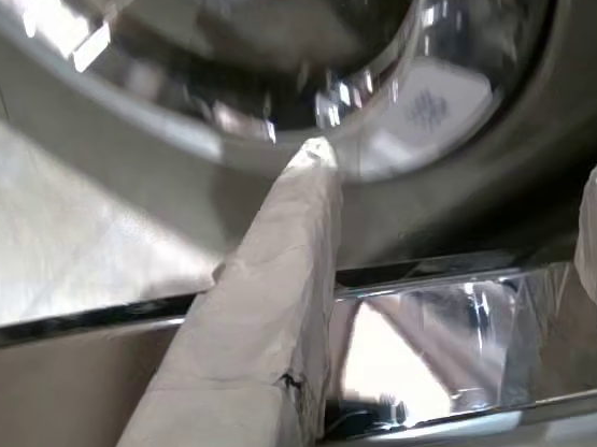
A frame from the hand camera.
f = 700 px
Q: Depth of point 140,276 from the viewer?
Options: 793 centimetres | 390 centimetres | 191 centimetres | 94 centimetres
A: 94 centimetres
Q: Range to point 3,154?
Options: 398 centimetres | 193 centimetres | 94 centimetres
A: 94 centimetres
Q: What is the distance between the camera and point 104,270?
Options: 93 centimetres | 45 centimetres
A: 93 centimetres
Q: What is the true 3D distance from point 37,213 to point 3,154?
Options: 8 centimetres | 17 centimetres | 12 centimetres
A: 8 centimetres
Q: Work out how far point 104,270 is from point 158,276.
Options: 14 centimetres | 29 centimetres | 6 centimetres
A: 6 centimetres
